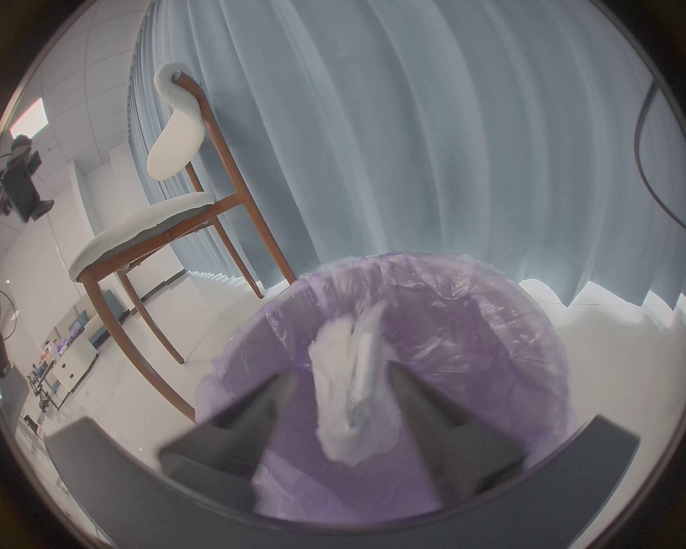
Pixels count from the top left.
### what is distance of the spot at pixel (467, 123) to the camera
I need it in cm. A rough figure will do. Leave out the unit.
20

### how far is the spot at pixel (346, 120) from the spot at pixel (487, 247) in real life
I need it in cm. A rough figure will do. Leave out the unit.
34

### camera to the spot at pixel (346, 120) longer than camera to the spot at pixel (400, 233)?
No.

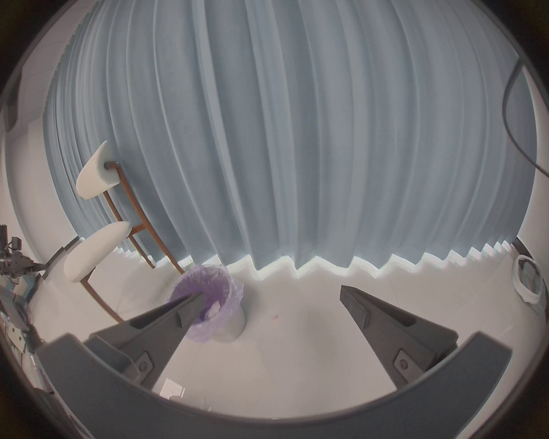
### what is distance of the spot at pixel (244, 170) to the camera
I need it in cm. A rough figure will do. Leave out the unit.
51

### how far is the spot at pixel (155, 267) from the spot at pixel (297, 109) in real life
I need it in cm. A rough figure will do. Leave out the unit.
113

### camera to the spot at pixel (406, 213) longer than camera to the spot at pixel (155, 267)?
No.

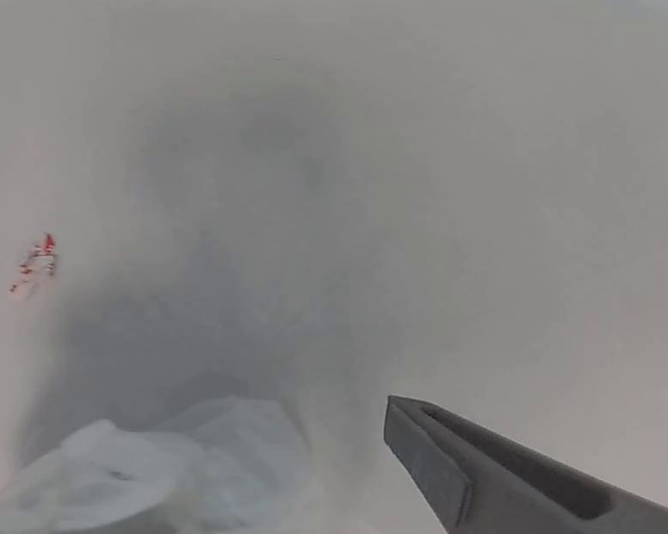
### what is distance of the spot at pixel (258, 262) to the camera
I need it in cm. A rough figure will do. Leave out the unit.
18

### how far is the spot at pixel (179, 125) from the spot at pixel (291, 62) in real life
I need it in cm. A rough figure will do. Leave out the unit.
7

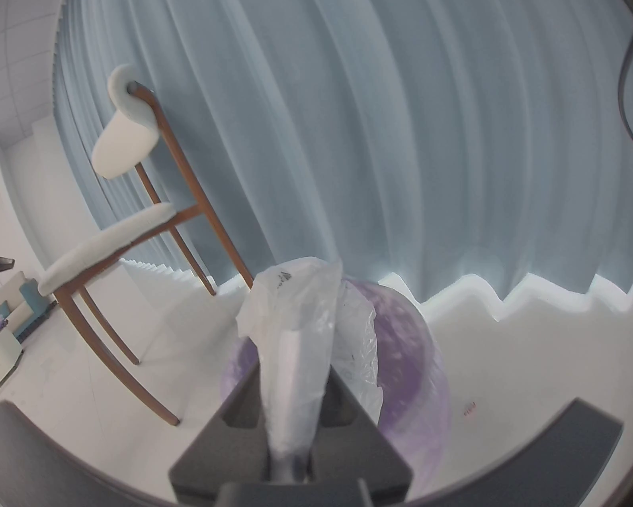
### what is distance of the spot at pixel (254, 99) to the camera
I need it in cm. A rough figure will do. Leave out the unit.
39

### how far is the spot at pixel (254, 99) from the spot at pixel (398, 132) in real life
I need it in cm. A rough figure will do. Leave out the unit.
33

